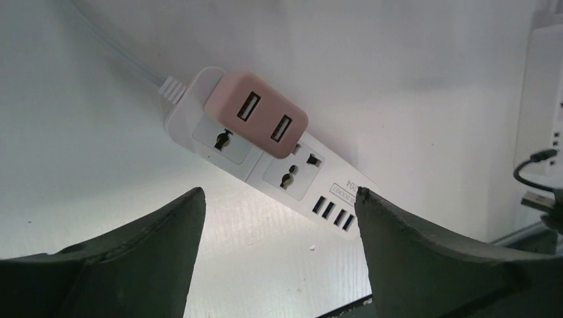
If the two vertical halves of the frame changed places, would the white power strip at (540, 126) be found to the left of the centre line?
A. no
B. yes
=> B. yes
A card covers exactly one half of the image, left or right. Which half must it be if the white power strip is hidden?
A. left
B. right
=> B. right
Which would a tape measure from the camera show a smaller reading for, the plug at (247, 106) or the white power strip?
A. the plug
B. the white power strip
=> A. the plug
